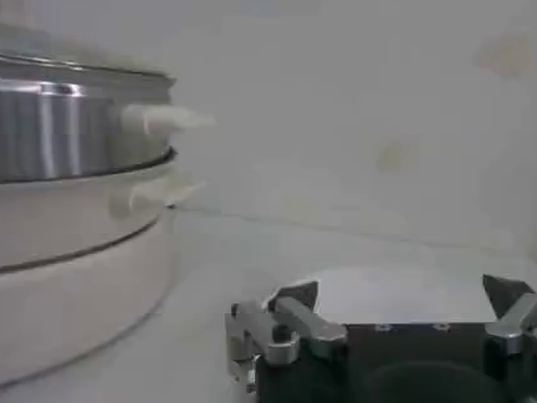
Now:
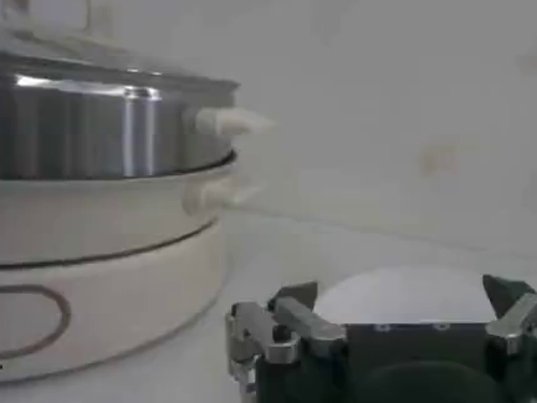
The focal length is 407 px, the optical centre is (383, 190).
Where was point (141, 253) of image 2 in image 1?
[69, 258]
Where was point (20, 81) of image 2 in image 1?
out of view
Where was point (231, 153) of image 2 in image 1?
[170, 152]
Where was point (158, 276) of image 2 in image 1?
[91, 283]
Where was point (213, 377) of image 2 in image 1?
[151, 385]
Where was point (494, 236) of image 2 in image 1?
[454, 232]
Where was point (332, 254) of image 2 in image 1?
[289, 253]
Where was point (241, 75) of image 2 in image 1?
[193, 71]
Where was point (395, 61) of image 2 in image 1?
[352, 57]
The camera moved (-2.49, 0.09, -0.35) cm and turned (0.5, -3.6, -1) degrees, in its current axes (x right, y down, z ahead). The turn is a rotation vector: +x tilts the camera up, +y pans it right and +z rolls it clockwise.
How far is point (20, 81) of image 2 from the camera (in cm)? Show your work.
In image 1: out of view, so can't triangulate
Depth by eye ≈ 23.9 cm
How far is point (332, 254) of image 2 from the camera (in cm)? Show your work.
In image 1: (289, 253)
Lens distortion: small
With the camera's turn undone = (289, 253) rotated by (-0.5, 3.6, 1) degrees = (314, 254)
Parallax in x = 314 - 332 = -18 px
Pixels from centre = 314 - 383 = -69 px
Depth = (focal length * move right - pixels from centre * move ahead) / parallax = (407 * (-2.49) - (-69) * (-0.35)) / (-18) = (-1013.43 - 24.15) / (-18) = -1037.58 / (-18) = 57.6 cm
